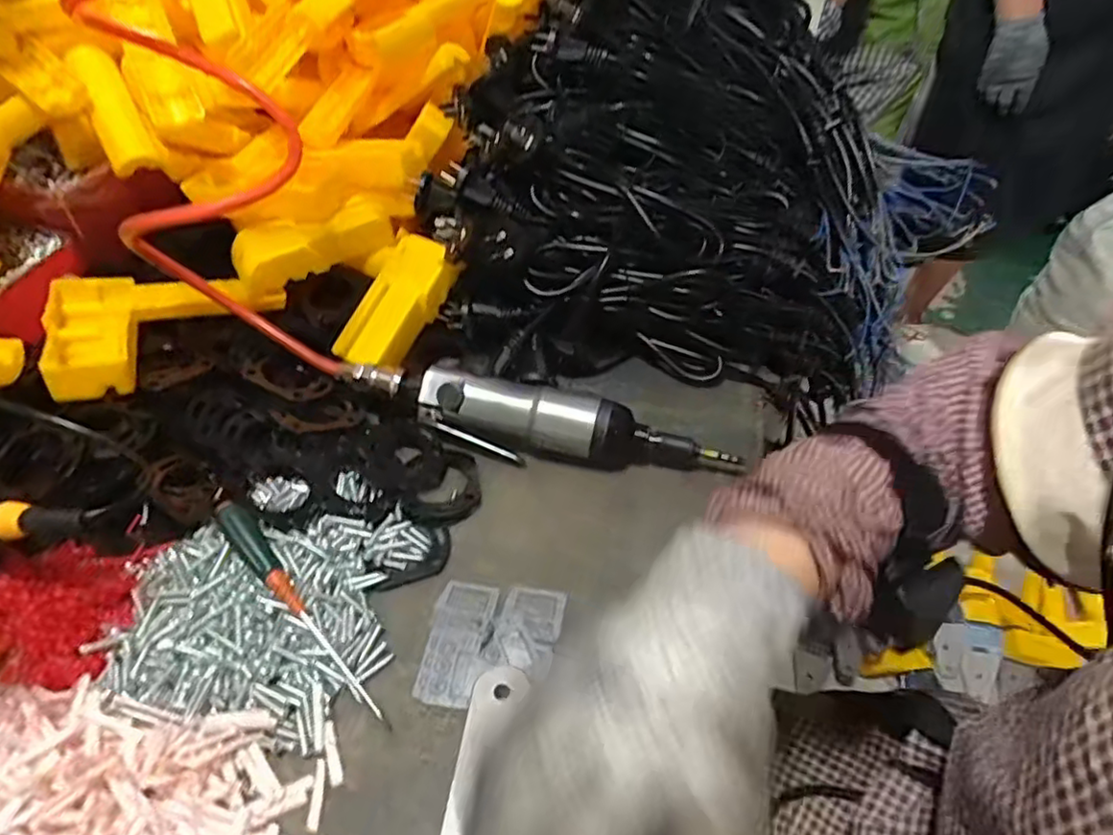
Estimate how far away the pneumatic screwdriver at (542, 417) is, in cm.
43.7
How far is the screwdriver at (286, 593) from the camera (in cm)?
34.4
